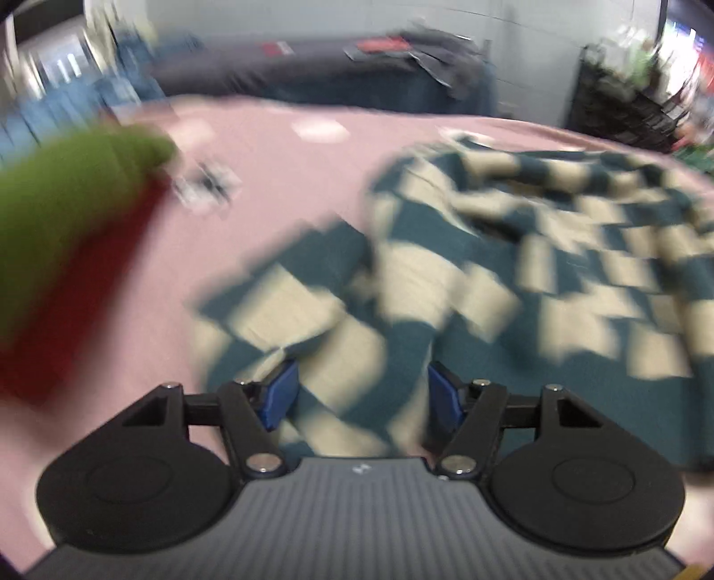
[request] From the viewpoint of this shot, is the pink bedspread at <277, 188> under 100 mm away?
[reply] No.
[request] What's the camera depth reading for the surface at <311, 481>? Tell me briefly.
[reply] The camera is 56 mm from the surface at <311, 481>.
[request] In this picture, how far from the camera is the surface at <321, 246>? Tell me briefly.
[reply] The depth is 227 mm.
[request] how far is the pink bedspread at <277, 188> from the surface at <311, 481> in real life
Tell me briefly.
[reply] Around 291 mm, point to point.
